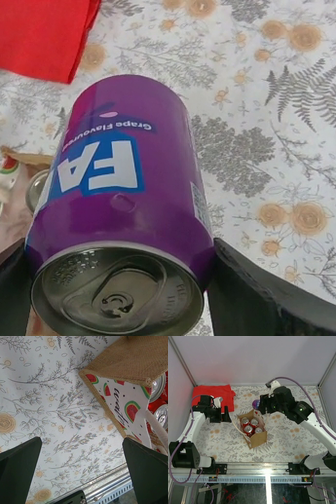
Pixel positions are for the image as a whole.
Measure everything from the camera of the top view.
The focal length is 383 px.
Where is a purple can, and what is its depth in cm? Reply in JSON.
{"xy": [121, 221], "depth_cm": 10.7}
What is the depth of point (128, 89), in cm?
16.4
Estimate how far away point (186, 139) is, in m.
0.155
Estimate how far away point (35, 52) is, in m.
0.568
